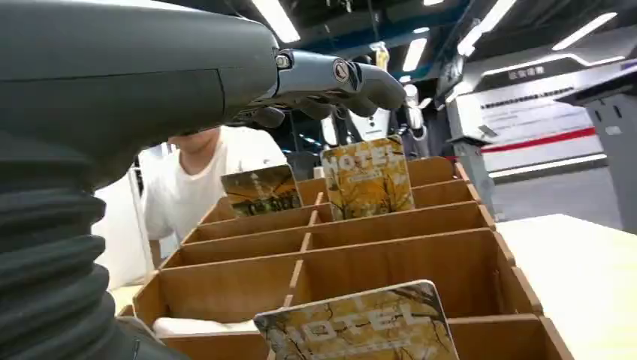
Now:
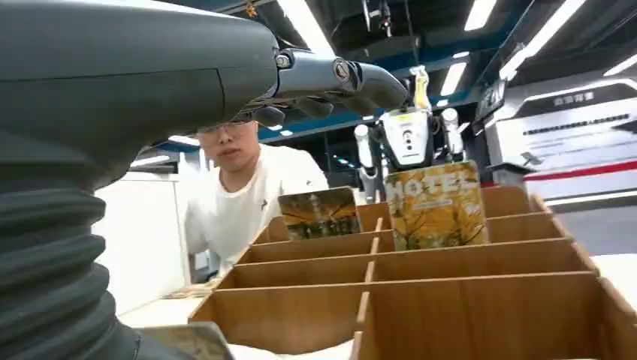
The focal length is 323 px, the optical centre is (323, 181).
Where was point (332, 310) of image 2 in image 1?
[271, 279]
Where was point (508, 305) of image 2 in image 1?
[422, 262]
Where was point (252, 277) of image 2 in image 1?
[197, 255]
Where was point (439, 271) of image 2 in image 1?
[369, 237]
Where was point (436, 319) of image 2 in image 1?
[362, 280]
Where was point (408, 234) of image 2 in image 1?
[344, 205]
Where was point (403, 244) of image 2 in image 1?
[339, 215]
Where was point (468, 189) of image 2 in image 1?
[395, 161]
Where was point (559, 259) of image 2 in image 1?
[467, 219]
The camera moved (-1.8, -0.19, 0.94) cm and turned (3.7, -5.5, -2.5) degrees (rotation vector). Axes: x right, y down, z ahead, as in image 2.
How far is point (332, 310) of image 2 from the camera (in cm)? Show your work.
In image 1: (271, 279)
Lens distortion: small
With the camera's turn undone = (271, 279) rotated by (-3.7, 5.5, 2.5) degrees = (297, 299)
Shift in x = 297 - 332 = -35 px
Pixels from centre = 297 - 323 = -26 px
Depth = (focal length * move right - pixels from centre * move ahead) / shift = (323 * (-1.8) - (-26) * 0.94) / (-35) = (-581.4 - (-24.44)) / (-35) = -556.96 / (-35) = 15.9 cm
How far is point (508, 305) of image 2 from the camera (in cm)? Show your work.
In image 1: (422, 262)
Lens distortion: small
With the camera's turn undone = (422, 262) rotated by (-3.7, 5.5, 2.5) degrees = (455, 293)
Shift in x = 455 - 508 = -53 px
Pixels from centre = 455 - 323 = 132 px
Depth = (focal length * move right - pixels from centre * move ahead) / shift = (323 * (-1.8) - 132 * 0.94) / (-53) = (-581.4 - 124.08) / (-53) = -705.48 / (-53) = 13.3 cm
